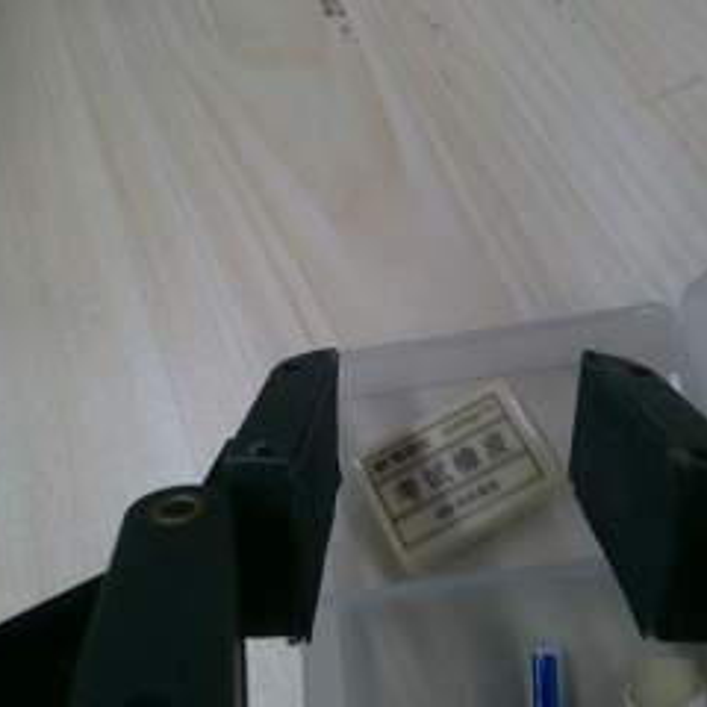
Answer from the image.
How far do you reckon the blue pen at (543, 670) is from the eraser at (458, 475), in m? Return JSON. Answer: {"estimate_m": 0.034}
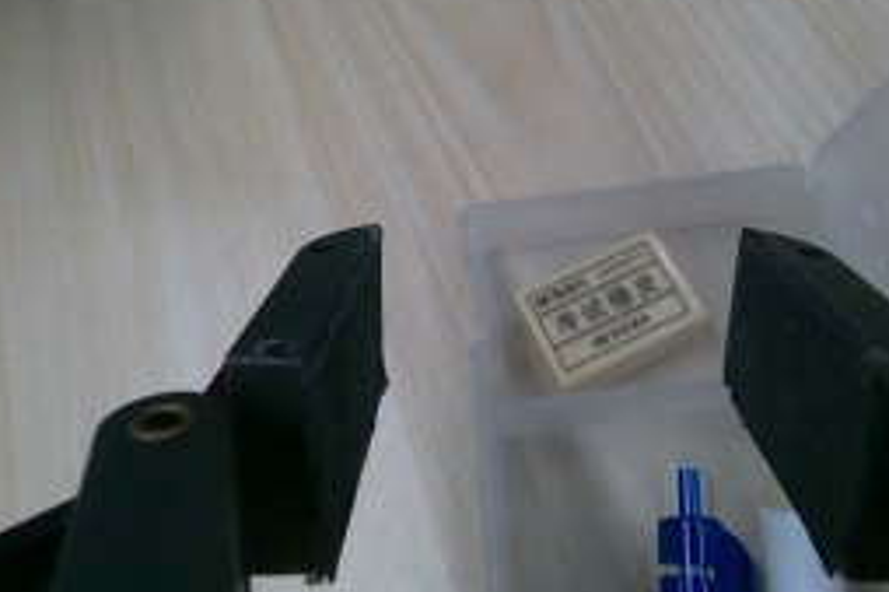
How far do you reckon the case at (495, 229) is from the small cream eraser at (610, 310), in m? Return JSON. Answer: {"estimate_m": 0.036}
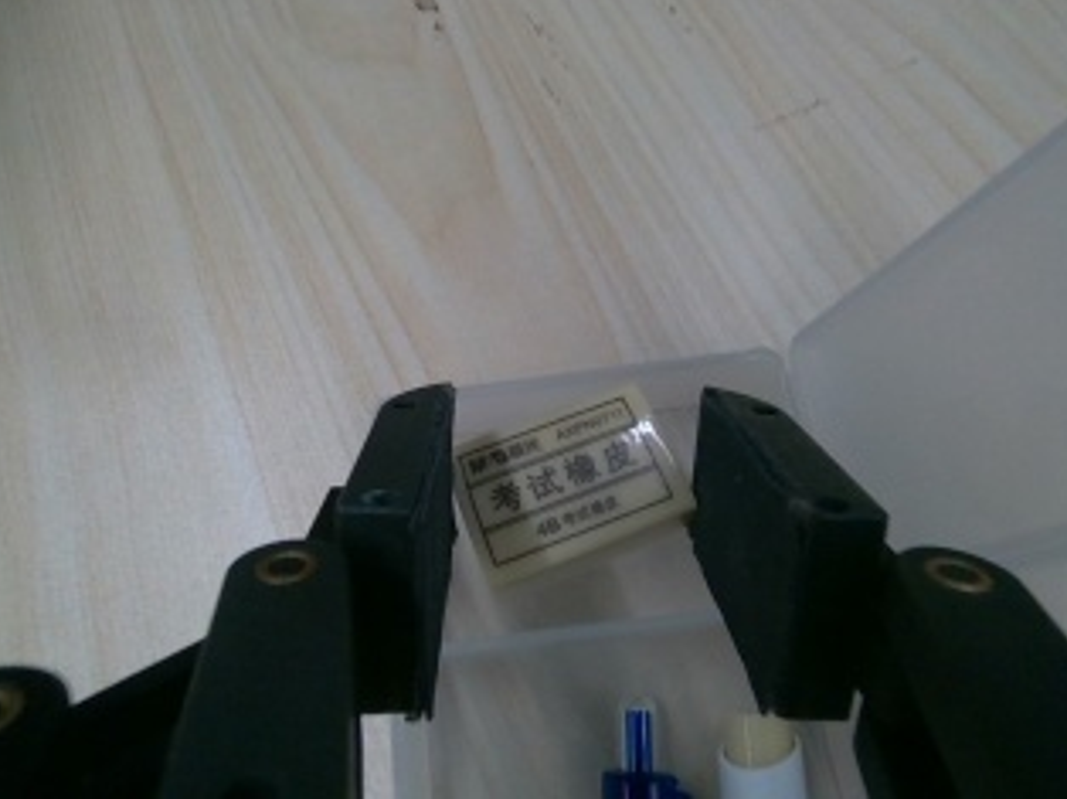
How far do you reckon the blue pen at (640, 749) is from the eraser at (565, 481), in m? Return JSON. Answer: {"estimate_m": 0.054}
